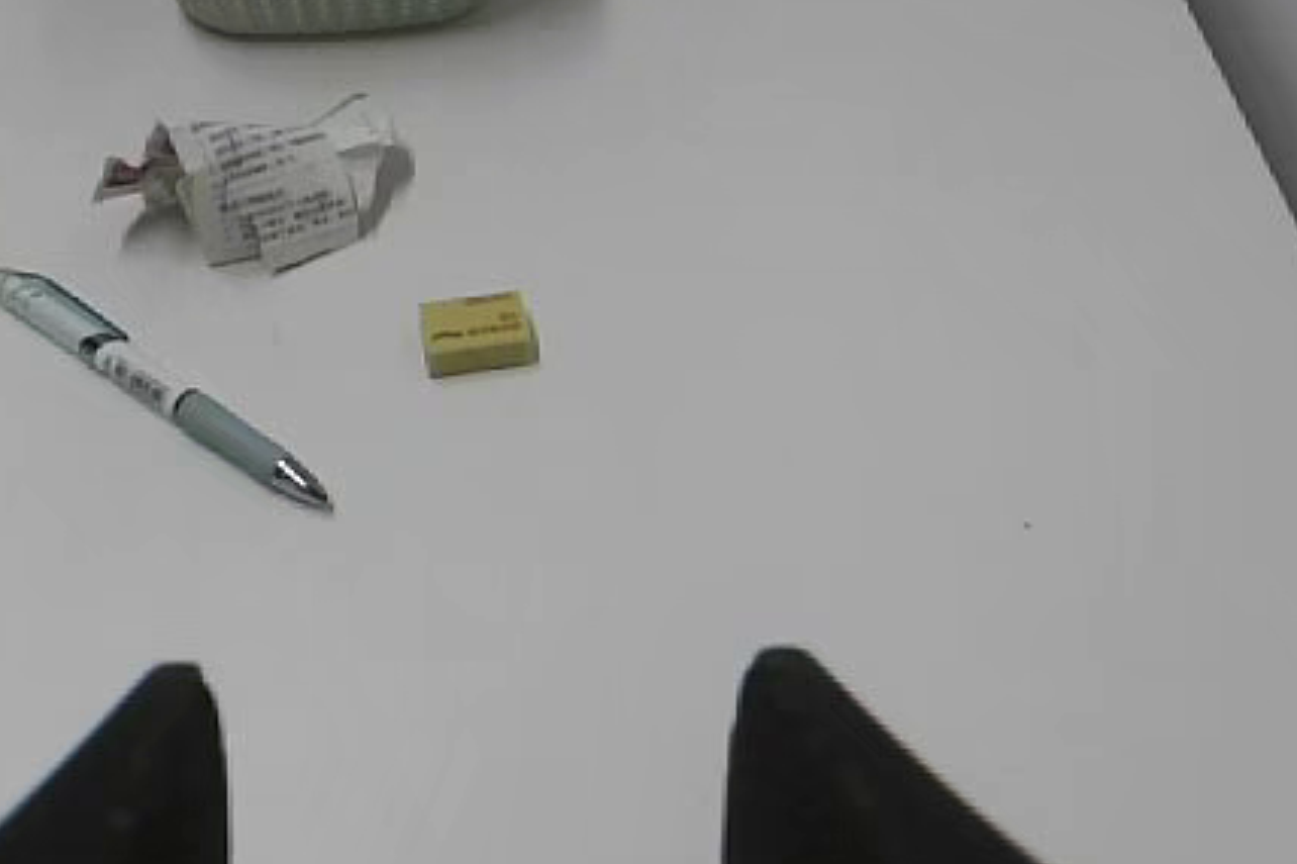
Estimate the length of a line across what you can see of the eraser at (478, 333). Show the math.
Physical size ≈ 3.2 cm
Edge pixels: (422, 342), (530, 326)
Size in the image = √((530 − 422)² + (342 − 326)²) = 109 px
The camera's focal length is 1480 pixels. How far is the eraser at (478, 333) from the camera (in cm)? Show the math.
Distance = focal length × physical size ÷ size in the image = 1480 × 3.2 ÷ 109 = 43.4 cm
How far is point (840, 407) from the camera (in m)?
0.432
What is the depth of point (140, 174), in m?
0.461
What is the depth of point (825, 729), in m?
0.103
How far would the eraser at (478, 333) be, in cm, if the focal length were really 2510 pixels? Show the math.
Distance = focal length × physical size ÷ size in the image = 2510 × 3.2 ÷ 109 = 73.7 cm
